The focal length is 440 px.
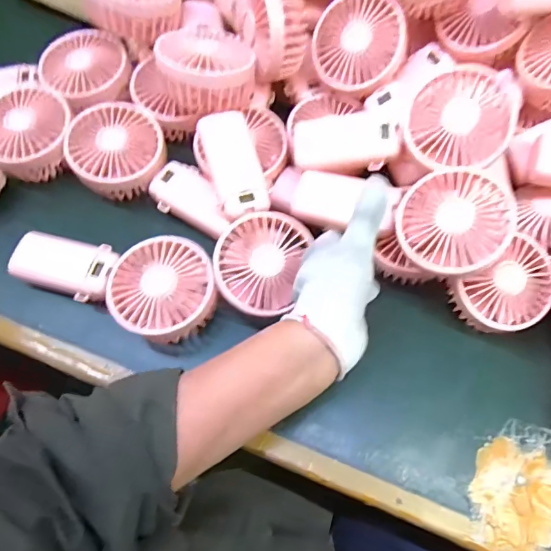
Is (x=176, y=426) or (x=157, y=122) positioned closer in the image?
(x=176, y=426)

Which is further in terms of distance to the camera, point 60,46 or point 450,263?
point 60,46

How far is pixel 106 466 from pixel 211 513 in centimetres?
17.0

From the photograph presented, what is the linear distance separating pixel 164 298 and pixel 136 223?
16.9 centimetres

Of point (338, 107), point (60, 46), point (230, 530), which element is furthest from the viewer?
point (60, 46)

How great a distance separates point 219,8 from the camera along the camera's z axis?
1.749 ft

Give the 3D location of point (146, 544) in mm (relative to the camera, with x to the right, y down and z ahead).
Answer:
(-82, 175, 276)

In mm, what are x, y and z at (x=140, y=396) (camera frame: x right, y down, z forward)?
(-84, 78, 278)

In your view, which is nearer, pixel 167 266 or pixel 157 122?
pixel 167 266

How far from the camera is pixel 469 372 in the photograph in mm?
374

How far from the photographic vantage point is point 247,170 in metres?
0.399

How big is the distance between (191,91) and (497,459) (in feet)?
1.347

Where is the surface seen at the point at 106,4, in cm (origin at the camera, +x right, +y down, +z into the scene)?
(-15.1, -24.3, 44.4)

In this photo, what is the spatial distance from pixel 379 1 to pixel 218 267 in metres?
0.285

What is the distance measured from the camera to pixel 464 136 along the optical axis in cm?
35.9

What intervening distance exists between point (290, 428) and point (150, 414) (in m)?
0.130

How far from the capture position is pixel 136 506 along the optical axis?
26.1cm

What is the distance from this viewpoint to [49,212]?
1.597 ft

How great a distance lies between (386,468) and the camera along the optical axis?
0.343m

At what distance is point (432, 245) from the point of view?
0.333 meters

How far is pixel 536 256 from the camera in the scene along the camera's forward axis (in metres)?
0.368

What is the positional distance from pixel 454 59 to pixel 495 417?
337mm

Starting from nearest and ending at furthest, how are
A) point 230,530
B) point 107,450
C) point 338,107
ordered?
point 107,450, point 230,530, point 338,107
